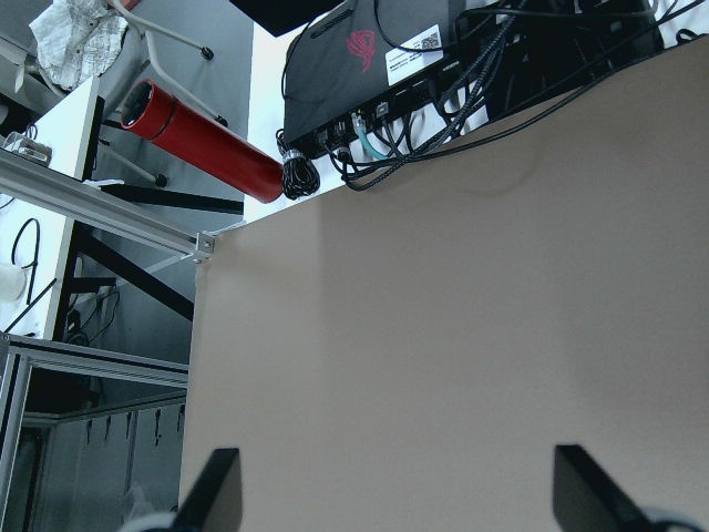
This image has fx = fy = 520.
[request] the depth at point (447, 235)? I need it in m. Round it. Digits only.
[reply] 0.43
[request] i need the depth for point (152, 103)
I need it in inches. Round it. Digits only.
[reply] 21
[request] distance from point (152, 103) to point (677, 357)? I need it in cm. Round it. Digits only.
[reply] 50
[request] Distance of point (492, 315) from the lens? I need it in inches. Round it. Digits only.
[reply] 15
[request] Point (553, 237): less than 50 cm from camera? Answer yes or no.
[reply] yes
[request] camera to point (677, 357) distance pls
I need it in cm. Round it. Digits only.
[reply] 31
